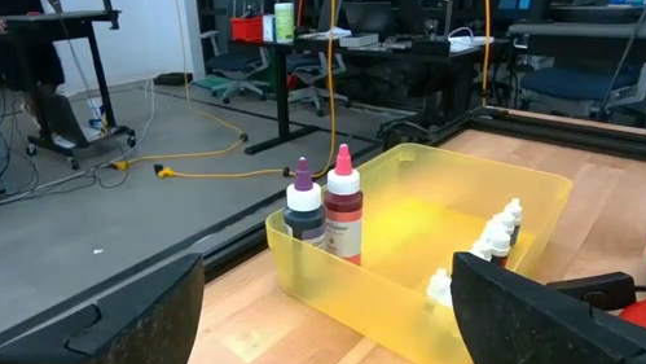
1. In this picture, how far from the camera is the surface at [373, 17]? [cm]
About 243.7 cm.
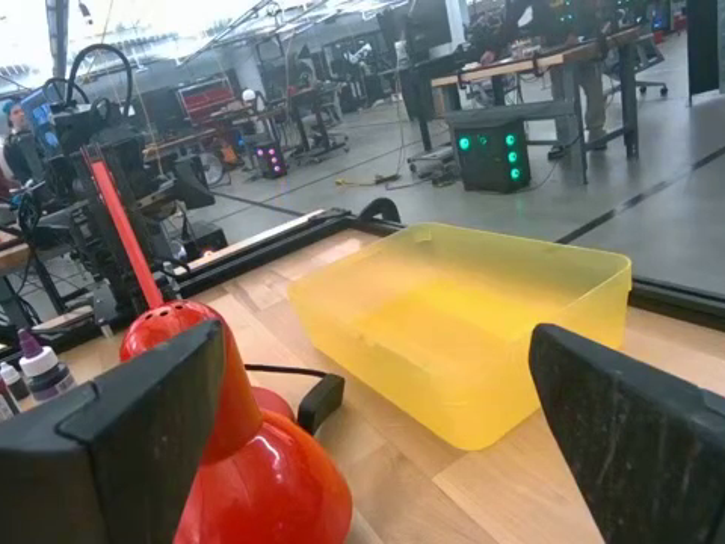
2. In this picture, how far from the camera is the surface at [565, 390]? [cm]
About 9.5 cm.
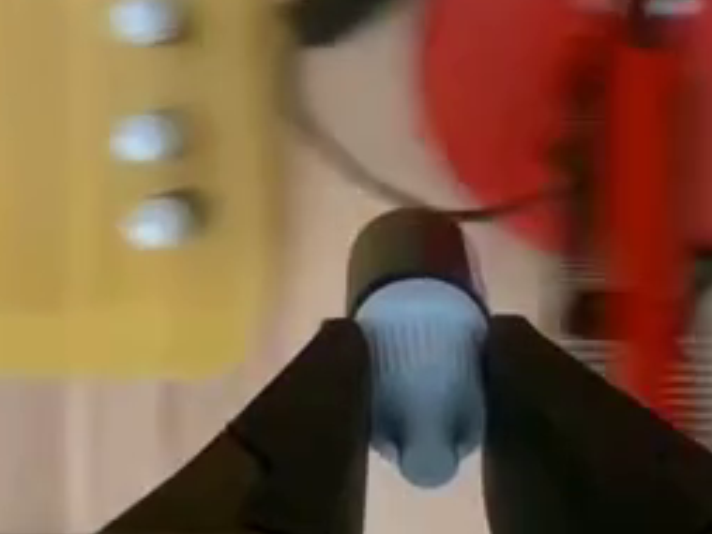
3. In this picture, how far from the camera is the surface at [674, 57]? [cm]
About 21.8 cm.
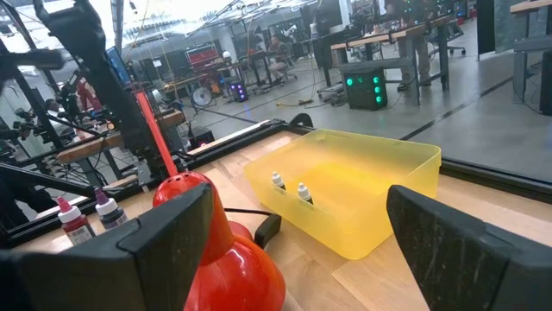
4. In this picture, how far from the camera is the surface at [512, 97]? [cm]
About 259.9 cm.
